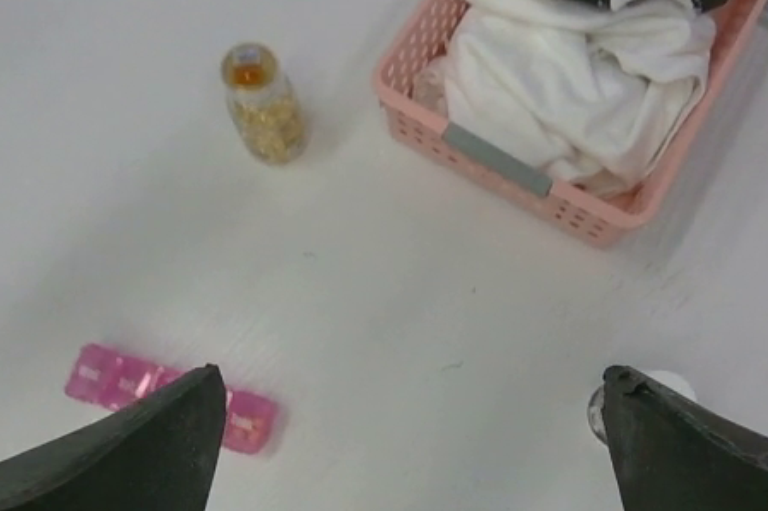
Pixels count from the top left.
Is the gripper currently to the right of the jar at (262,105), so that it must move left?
yes

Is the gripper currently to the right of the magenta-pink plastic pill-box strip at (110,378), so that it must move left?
yes

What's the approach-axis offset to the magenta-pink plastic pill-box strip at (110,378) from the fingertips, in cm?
Approximately 16.7 centimeters.

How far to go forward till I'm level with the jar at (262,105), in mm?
The jar at (262,105) is 304 millimeters ahead.

